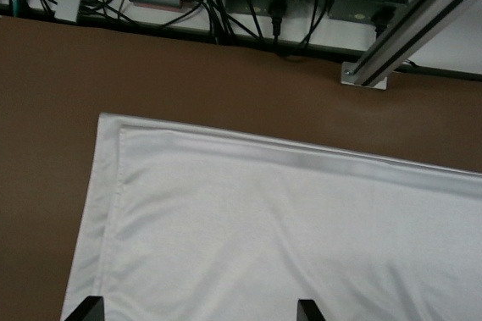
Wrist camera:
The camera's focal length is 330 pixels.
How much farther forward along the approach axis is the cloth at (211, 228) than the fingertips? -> Estimated 38.1 cm.
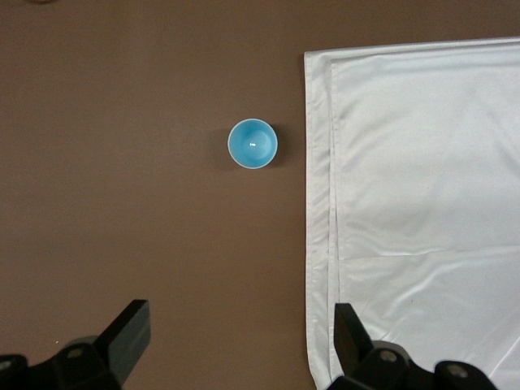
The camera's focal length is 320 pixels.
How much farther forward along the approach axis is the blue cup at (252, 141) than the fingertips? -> Estimated 41.2 cm.
